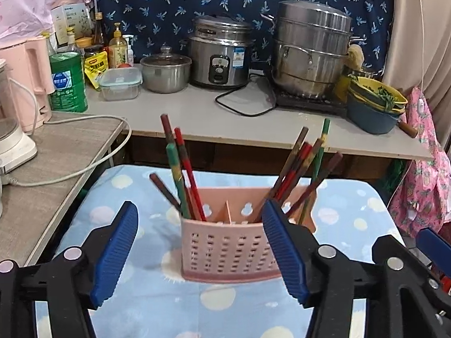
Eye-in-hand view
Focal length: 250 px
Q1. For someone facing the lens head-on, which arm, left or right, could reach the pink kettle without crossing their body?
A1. Right

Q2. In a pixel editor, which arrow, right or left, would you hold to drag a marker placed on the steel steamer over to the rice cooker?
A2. Left

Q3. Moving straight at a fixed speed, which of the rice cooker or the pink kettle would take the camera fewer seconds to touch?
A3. The pink kettle

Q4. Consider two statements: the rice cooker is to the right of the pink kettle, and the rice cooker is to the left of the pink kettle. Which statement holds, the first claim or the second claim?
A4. The first claim

